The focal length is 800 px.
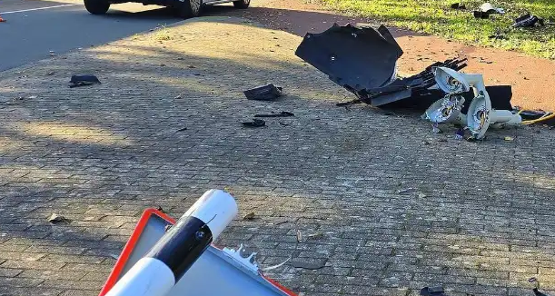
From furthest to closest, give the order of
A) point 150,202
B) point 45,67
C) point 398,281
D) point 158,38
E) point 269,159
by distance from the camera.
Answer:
point 158,38, point 45,67, point 269,159, point 150,202, point 398,281

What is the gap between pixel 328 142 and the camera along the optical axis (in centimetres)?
609

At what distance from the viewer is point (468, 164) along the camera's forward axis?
18.1 feet

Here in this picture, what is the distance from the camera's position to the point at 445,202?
15.4 feet

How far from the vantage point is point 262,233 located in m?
4.18

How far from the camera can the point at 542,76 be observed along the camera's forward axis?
921cm

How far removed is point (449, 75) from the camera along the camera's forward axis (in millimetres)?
6324

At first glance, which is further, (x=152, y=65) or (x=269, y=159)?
(x=152, y=65)

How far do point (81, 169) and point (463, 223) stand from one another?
8.15 ft

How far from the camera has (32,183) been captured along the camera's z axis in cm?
499

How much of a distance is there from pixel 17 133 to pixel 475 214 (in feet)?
11.5

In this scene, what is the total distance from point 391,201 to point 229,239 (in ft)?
3.66

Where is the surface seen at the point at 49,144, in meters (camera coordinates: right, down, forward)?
(-1.60, -0.03, 5.87)

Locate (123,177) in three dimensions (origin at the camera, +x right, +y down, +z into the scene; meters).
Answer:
(-0.95, 0.18, 5.13)

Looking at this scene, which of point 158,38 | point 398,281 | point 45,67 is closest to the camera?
point 398,281

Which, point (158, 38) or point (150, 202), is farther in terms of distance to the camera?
point (158, 38)

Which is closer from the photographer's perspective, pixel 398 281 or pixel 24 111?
pixel 398 281

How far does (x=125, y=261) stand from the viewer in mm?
3092

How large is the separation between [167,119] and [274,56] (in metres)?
3.86

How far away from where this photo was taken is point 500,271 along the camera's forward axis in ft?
12.0

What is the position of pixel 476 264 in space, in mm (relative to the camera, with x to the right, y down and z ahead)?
(945, 556, 3745)

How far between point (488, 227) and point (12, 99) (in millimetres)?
4779

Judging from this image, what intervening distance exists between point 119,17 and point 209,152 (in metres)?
10.2
